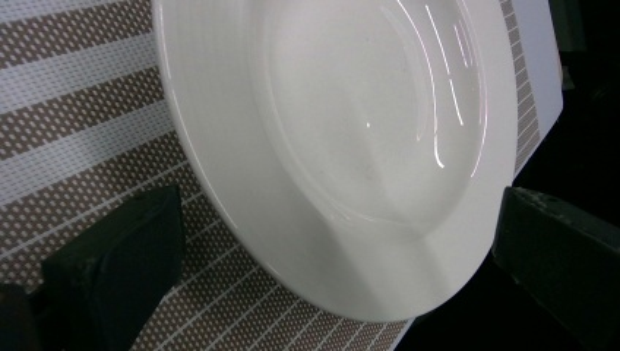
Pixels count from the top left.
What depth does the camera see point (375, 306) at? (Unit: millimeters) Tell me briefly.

From where the picture was taken, point (375, 306) is about 121 mm away.

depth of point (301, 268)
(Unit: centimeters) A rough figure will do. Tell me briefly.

The distance between the lens and point (301, 268) is 10 cm.

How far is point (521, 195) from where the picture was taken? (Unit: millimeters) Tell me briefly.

The depth of point (521, 195) is 81 mm.

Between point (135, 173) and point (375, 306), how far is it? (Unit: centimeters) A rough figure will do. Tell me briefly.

The 3D distance between point (375, 306) and point (135, 173) comes to 10 cm.

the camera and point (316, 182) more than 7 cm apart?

yes

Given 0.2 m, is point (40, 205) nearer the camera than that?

yes

